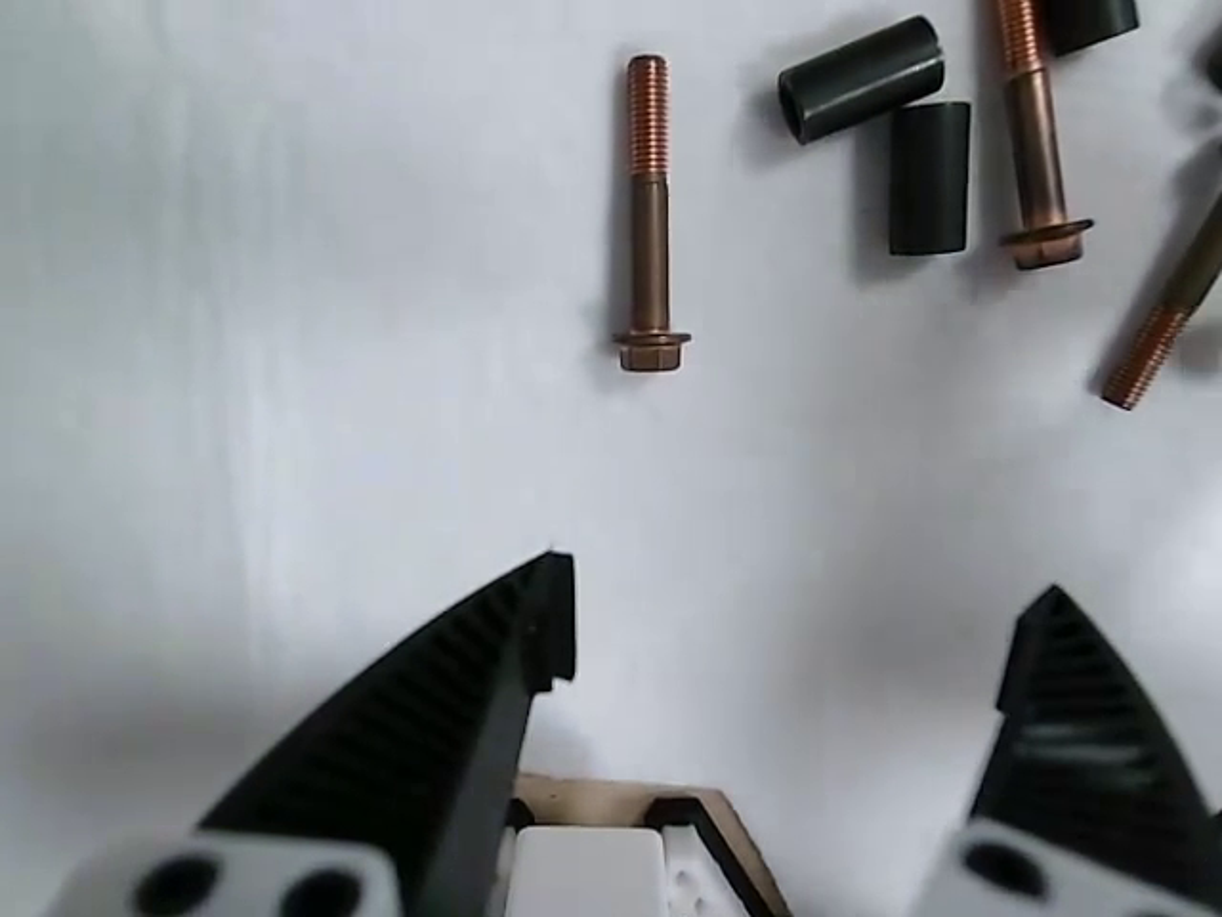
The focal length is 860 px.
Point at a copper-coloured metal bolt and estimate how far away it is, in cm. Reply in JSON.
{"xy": [652, 348], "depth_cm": 21.7}
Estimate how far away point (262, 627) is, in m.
0.24
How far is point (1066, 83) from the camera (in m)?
0.21
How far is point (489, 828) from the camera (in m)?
0.10
